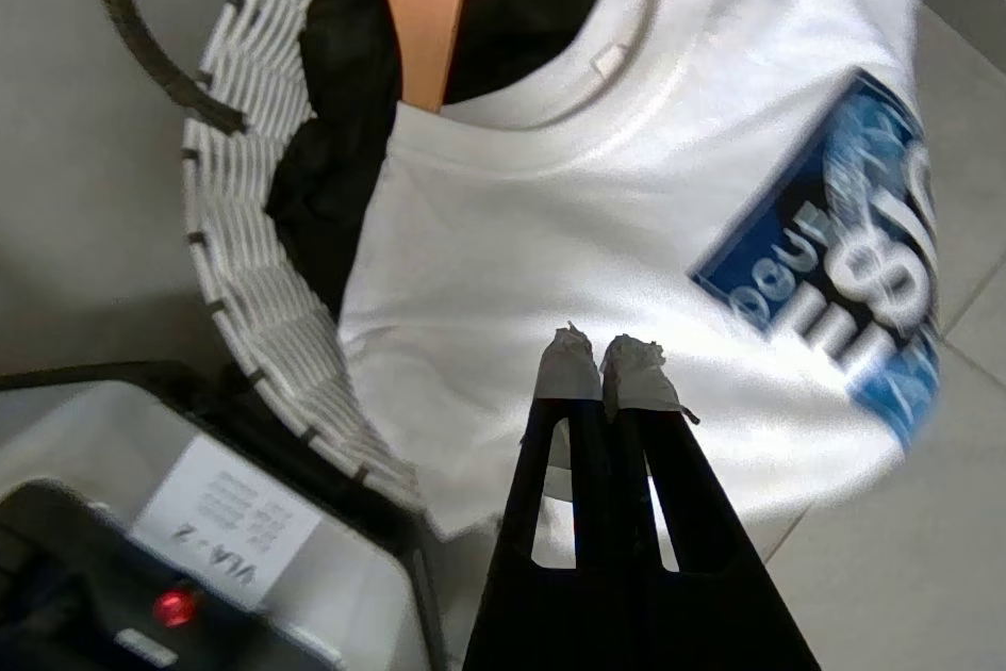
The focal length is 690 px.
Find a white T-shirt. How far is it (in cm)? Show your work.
Pixel: (681, 209)
Opposite edges: (350, 277), (932, 244)
Size in pixels = √((932 - 350)² + (277 - 244)²) = 583 px
Physical size ≈ 28.1 cm
Distance = focal length × physical size / size in pixels = 690 × 28.1 / 583 = 33.3 cm
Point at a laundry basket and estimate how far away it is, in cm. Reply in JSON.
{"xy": [269, 313], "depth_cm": 41.0}
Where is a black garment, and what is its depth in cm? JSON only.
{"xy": [516, 33], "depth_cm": 36.0}
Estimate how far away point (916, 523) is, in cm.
75.0
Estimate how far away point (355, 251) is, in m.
0.40
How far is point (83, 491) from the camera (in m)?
0.47
